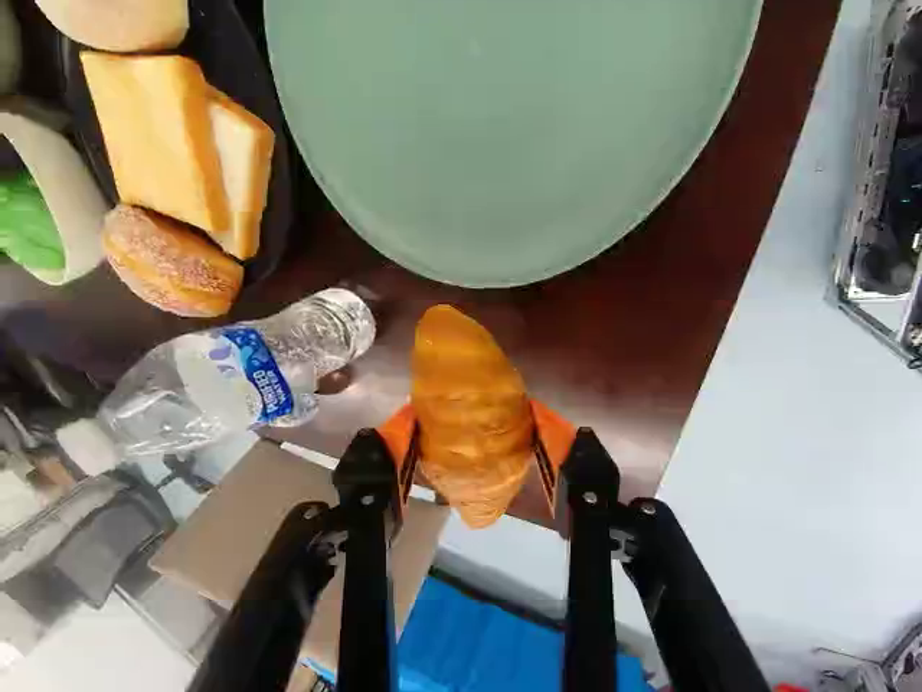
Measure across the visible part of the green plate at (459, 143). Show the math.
Actual size ~ 23.6 cm
Opposite edges: (298, 143), (705, 143)
Size in pixels = 705 - 298 = 407 px
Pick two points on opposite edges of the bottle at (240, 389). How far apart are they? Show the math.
Actual size ~ 6.4 cm
Opposite edges: (220, 328), (253, 428)
Size in pixels = sqrt((253 - 220)**2 + (428 - 328)**2) = 105 px
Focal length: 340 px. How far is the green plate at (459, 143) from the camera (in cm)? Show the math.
Distance = focal length * actual size / size in pixels = 340 * 23.6 / 407 = 19.7 cm
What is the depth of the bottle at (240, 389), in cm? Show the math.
Distance = focal length * actual size / size in pixels = 340 * 6.4 / 105 = 20.7 cm
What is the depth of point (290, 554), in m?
0.11
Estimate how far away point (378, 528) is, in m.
0.12
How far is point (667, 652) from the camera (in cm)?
9.4
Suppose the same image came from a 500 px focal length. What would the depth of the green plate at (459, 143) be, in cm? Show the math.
Distance = focal length * actual size / size in pixels = 500 * 23.6 / 407 = 29.0 cm
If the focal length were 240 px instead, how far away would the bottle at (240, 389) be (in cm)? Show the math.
Distance = focal length * actual size / size in pixels = 240 * 6.4 / 105 = 14.6 cm
